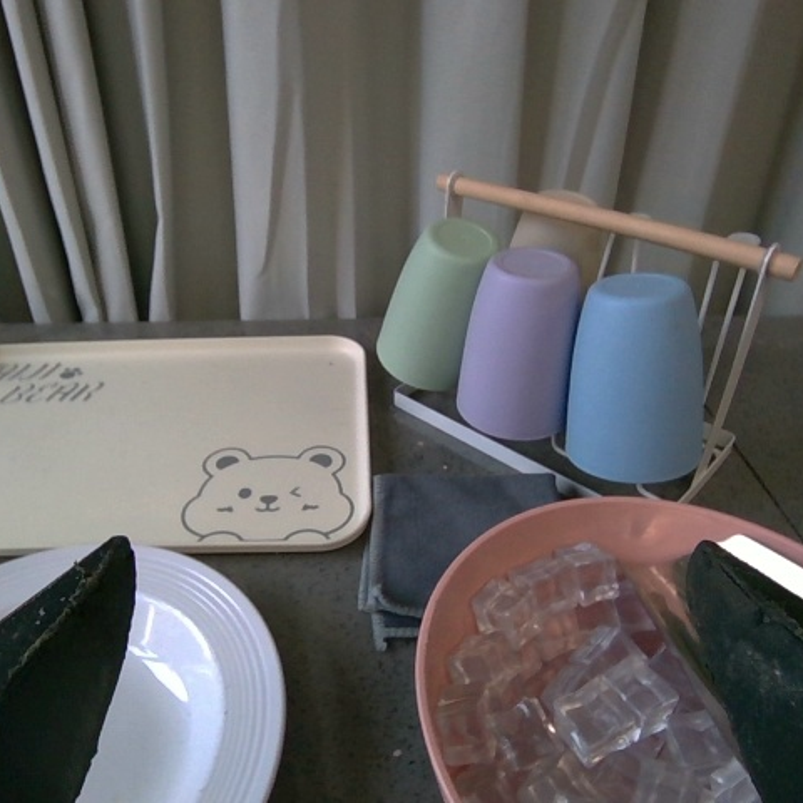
end effector approach offset of the plate at column 194, row 726 = 0.120 metres
the cup rack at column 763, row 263 separation from fingertips = 0.349 metres
the plate at column 194, row 726 in-plane gripper correction = left by 0.085 metres; down by 0.217 metres
